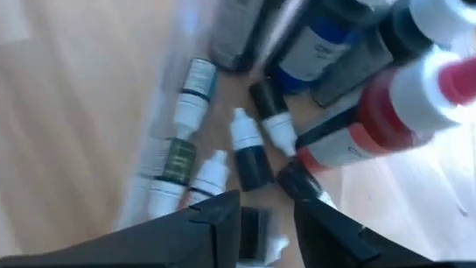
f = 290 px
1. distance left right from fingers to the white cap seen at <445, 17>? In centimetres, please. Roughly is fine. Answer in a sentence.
The left/right gap between the gripper fingers and the white cap seen at <445, 17> measures 7 cm to the right.
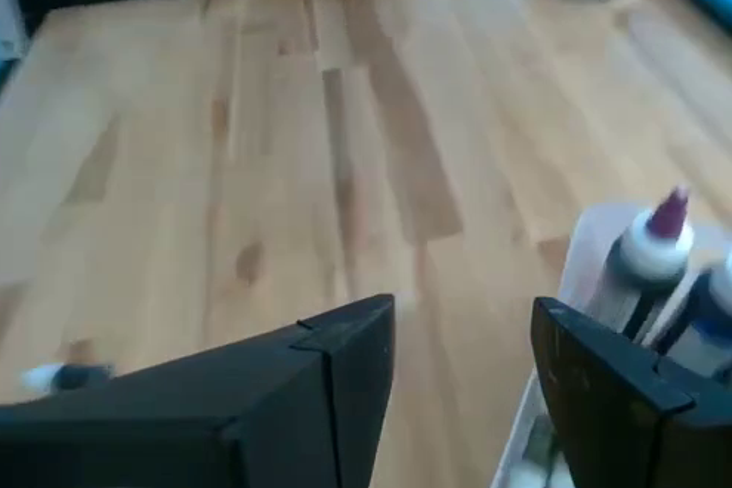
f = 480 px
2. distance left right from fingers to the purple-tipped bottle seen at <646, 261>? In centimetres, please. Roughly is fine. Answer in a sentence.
The left/right gap between the gripper fingers and the purple-tipped bottle seen at <646, 261> measures 9 cm to the right.
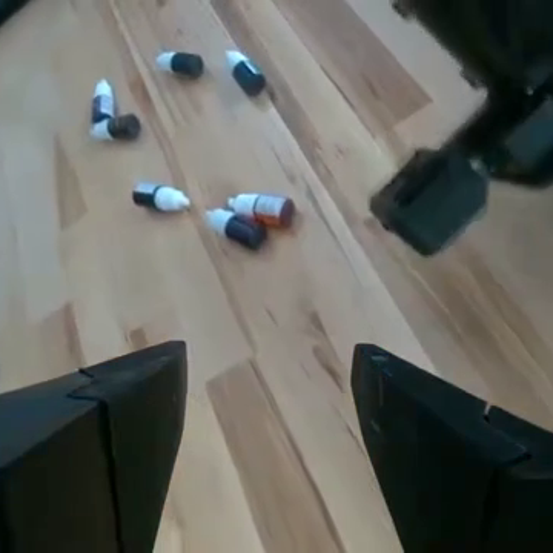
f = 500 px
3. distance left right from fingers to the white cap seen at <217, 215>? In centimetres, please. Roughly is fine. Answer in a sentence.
The left/right gap between the gripper fingers and the white cap seen at <217, 215> measures 2 cm to the left.
